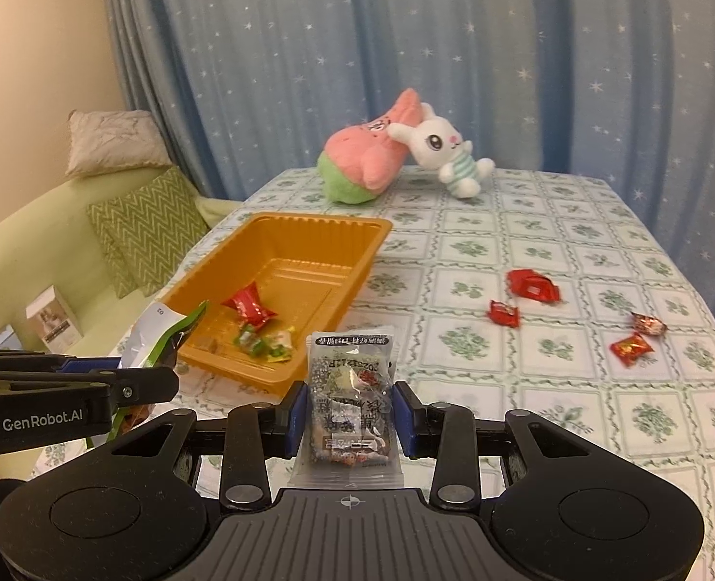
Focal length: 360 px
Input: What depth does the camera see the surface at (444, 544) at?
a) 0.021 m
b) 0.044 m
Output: b) 0.044 m
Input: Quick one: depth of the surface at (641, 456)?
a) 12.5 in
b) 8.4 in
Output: b) 8.4 in
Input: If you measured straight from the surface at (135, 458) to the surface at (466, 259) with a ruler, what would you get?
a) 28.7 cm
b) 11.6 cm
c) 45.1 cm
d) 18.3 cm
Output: c) 45.1 cm
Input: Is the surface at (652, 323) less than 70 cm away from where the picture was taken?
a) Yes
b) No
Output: a) Yes
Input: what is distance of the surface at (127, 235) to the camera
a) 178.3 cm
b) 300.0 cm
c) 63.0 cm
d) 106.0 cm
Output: d) 106.0 cm
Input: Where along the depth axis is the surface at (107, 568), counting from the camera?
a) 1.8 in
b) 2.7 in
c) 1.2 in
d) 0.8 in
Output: c) 1.2 in
